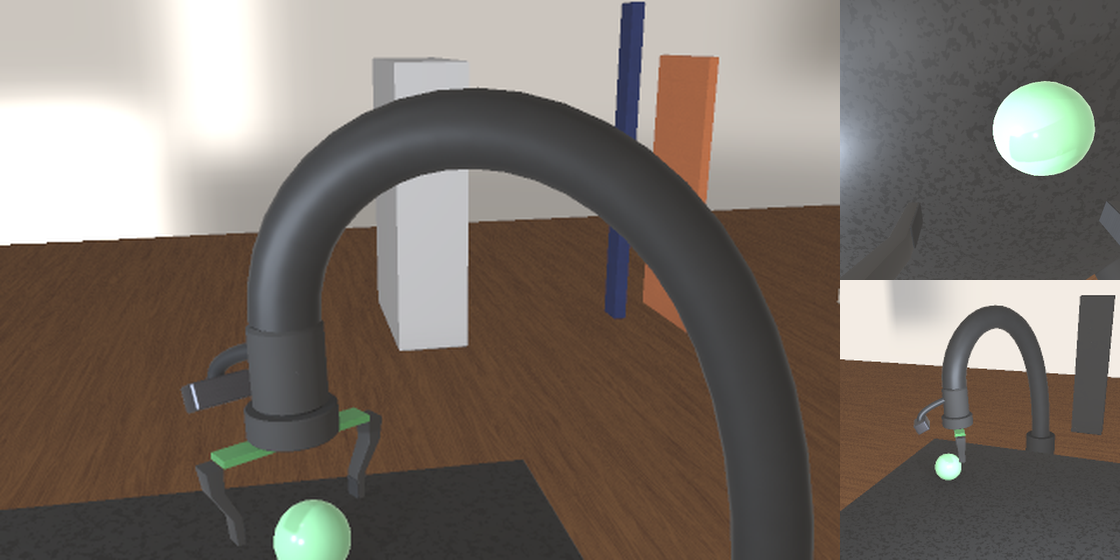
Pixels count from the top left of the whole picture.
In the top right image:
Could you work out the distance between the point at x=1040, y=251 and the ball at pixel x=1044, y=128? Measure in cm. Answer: 23
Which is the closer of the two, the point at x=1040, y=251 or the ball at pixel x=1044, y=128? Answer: ball at pixel x=1044, y=128
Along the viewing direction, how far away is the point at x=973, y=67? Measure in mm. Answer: 144
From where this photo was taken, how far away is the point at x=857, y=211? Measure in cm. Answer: 21
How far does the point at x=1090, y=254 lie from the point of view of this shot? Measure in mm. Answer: 261
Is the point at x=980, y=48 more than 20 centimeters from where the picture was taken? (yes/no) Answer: no
